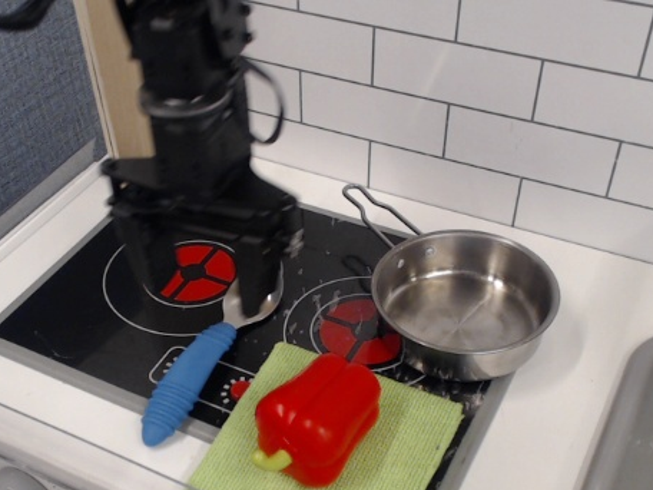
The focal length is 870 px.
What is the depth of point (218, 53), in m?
0.361
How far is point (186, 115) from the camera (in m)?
0.362
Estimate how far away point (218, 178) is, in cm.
39.5
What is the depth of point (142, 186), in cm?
40.8
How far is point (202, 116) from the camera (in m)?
0.364
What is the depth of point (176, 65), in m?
0.356
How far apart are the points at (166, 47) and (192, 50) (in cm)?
1.1
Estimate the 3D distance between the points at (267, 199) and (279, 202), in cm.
0.6
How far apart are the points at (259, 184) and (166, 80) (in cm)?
6.5
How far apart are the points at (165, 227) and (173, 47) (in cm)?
9.8
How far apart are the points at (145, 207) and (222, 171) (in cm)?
5.0
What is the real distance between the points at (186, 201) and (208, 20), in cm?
8.1
